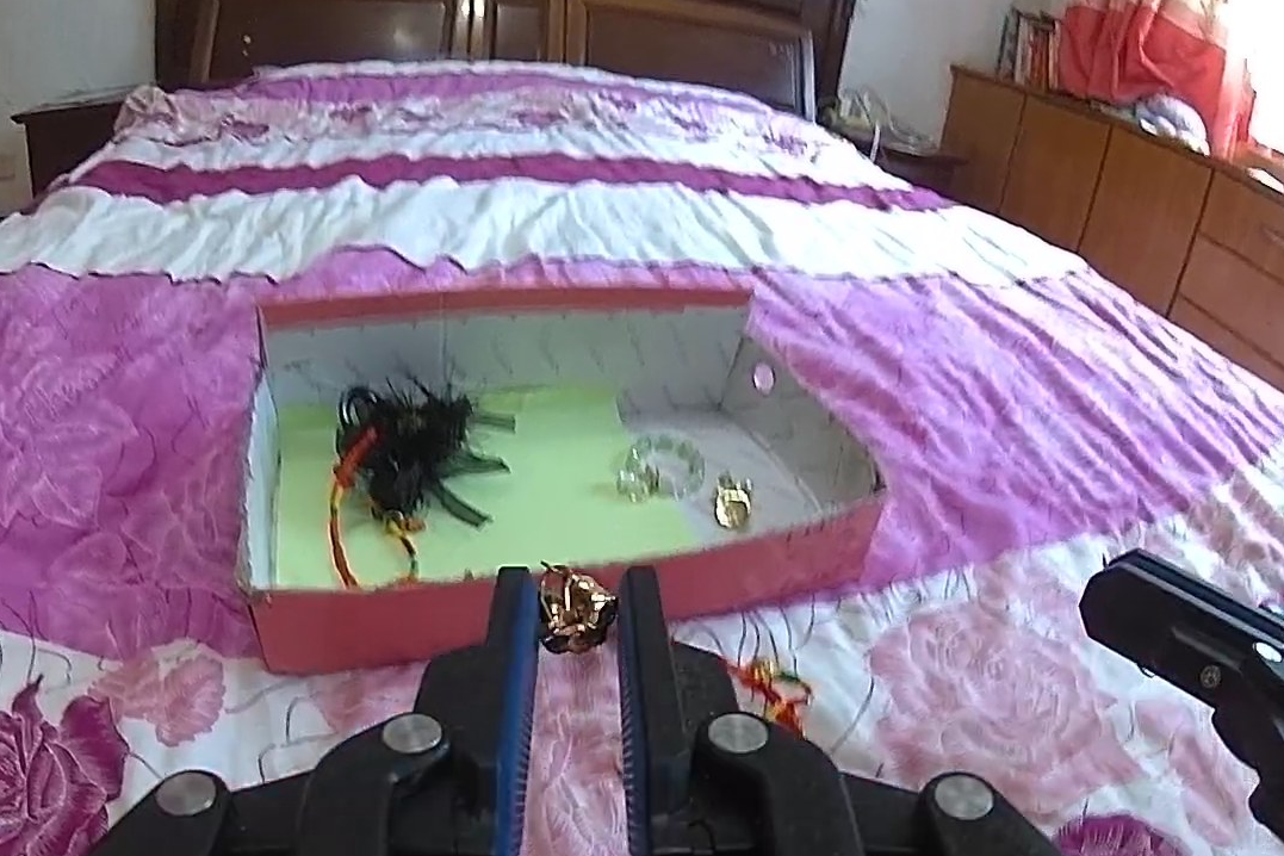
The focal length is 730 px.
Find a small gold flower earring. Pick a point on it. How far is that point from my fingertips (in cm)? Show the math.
Where the fingertips would meet: pixel (569, 604), depth ≈ 13.1 cm
Small gold flower earring: pixel (576, 616), depth ≈ 12.1 cm
Forward = object depth - fingertip depth = 12.1 - 13.1 = -1.0 cm
Right of the fingertips ≈ 0.1 cm
Down from the fingertips ≈ 0.0 cm
Straight-line distance = sqrt(forward^2 + right^2 + down^2) = sqrt((-1.0)^2 + 0.1^2 + 0.0^2) = 1.0 cm
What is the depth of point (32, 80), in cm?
158.6
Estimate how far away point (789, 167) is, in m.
1.21
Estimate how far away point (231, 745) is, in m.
0.22
